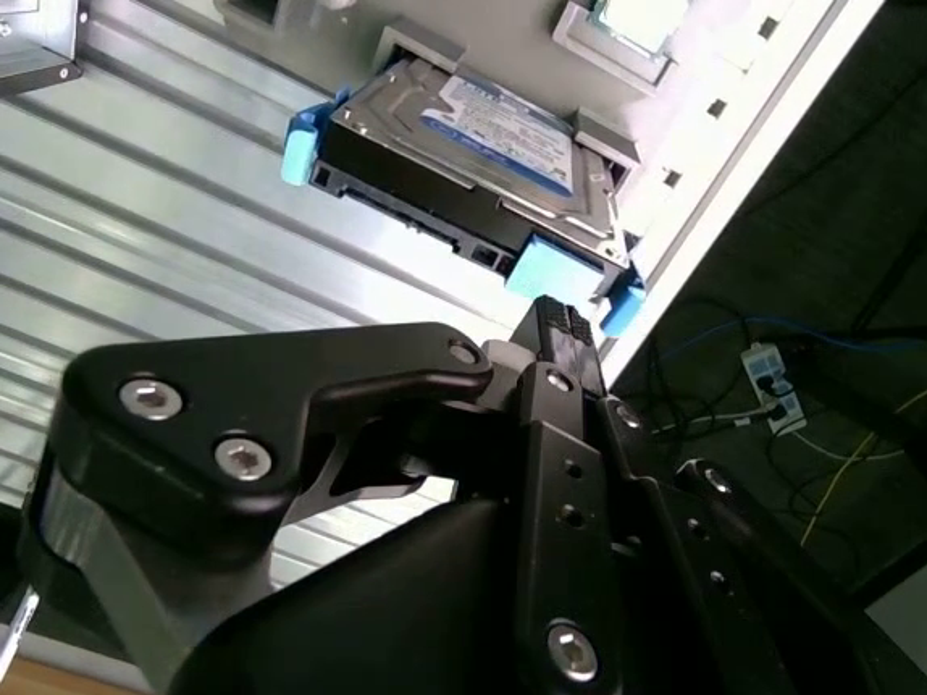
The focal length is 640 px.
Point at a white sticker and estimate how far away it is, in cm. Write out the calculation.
Location: (490, 120)
Edges: (439, 94), (572, 164)
Size in pixels = √((572 − 439)² + (164 − 94)²) = 150 px
Actual size ≈ 5.8 cm
Depth = focal length × actual size / size in pixels = 640 × 5.8 / 150 = 24.7 cm
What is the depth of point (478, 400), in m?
0.115
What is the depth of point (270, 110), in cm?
33.0
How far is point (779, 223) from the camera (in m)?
1.180
